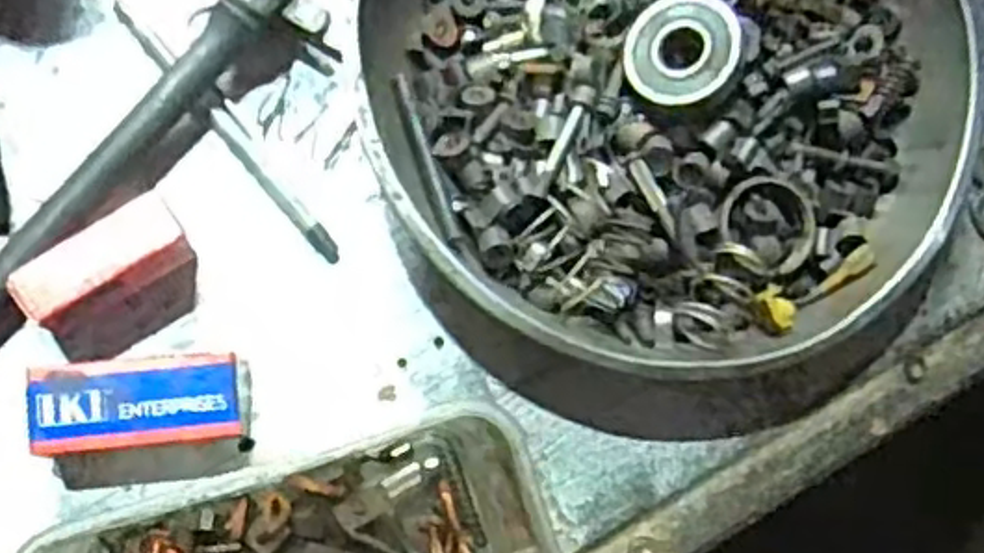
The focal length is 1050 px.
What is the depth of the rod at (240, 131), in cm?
41.9
